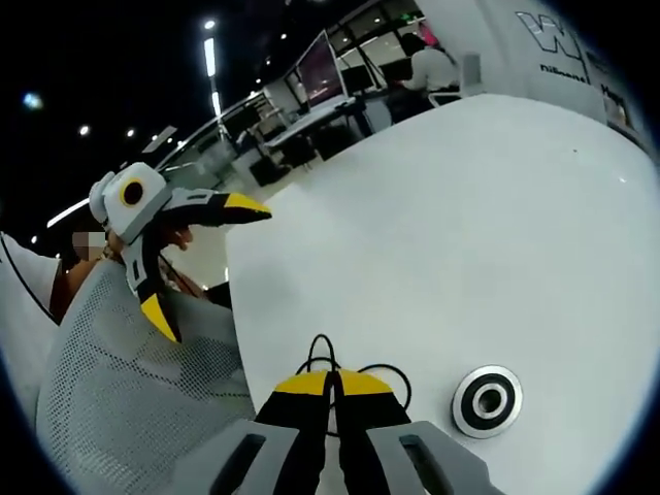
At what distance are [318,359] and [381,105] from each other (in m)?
2.047

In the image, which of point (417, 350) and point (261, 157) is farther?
point (261, 157)

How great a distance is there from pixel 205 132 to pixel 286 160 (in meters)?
2.645

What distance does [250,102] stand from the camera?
3.801 meters

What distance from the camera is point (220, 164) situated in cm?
420.6

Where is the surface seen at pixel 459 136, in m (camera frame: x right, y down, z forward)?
(0.245, -0.243, 0.321)

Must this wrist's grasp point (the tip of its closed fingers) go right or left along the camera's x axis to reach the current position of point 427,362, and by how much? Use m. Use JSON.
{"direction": "right", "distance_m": 0.057}

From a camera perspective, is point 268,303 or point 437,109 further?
point 437,109

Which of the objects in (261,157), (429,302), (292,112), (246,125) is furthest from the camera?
(292,112)

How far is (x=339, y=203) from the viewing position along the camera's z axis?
1.014 feet

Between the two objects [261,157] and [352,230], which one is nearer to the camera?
[352,230]

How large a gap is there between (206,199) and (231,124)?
345.6 cm

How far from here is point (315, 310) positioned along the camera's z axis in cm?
19.3

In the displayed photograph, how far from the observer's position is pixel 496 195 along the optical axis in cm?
18.7

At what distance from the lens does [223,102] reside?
3.517m

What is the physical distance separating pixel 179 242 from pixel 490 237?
332 millimetres

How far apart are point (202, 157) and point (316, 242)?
5366 millimetres

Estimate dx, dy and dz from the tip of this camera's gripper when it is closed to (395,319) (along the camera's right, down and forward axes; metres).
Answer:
(0.043, -0.019, 0.029)

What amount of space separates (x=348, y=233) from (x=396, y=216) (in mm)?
60

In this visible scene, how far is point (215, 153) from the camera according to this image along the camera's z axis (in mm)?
4048

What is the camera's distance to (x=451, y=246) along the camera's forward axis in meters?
0.175

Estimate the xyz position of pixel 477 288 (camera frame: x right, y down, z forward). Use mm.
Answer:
(109, 20, 138)

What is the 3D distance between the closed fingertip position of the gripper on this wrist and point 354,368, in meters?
0.024

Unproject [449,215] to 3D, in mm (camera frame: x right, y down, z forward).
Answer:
(121, -48, 201)

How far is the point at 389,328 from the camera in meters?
0.152

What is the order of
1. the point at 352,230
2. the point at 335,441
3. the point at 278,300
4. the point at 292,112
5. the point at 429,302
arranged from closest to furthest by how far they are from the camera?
1. the point at 335,441
2. the point at 429,302
3. the point at 278,300
4. the point at 352,230
5. the point at 292,112

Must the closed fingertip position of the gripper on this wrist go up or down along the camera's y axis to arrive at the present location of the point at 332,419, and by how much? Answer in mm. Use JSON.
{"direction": "down", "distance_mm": 45}
